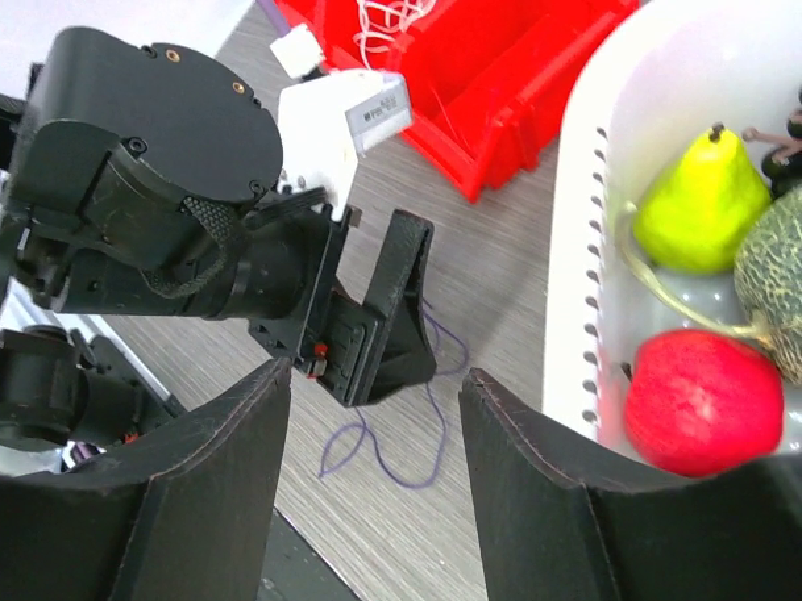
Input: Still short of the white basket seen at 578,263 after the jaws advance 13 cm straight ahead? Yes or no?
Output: No.
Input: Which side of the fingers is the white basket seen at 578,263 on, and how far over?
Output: Estimate: 8.3 cm to the right.
